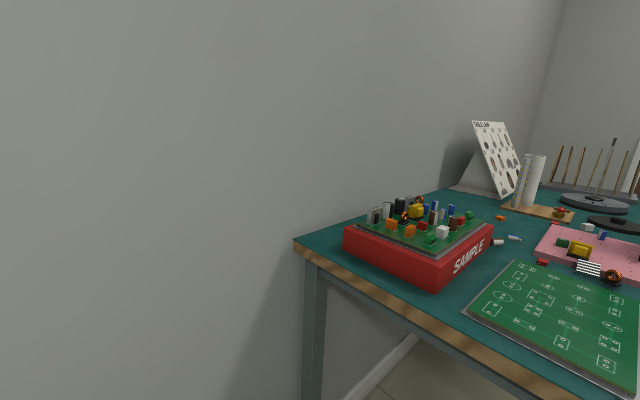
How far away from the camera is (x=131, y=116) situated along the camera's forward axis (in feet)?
1.188

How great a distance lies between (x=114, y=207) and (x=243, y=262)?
0.791 ft

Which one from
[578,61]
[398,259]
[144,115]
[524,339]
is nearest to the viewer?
[524,339]

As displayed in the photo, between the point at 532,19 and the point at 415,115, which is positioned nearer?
the point at 415,115

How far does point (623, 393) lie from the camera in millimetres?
277

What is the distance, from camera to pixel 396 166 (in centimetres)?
85.4

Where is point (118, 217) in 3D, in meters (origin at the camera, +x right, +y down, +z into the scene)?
(-0.279, 0.024, 0.380)

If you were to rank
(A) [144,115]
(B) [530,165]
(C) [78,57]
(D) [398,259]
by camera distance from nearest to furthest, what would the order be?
(C) [78,57] → (A) [144,115] → (D) [398,259] → (B) [530,165]

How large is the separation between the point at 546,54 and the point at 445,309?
224.0 centimetres

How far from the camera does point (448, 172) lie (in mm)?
1154

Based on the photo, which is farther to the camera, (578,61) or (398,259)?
(578,61)

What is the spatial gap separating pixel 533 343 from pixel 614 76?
225.7 centimetres

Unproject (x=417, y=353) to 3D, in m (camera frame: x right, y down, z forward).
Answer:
(0.463, 0.729, 1.304)

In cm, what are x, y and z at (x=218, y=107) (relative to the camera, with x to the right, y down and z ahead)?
(-16.1, -14.7, 43.7)

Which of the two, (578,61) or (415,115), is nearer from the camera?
(415,115)

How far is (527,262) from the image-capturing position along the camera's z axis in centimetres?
51.8

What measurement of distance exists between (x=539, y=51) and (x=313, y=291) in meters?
2.054

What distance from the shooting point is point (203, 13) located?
390 millimetres

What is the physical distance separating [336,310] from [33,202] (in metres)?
0.708

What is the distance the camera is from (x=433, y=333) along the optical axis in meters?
0.387

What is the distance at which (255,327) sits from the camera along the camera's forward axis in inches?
23.95

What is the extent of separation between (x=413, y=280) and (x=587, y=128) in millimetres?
2189

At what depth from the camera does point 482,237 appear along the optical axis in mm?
540
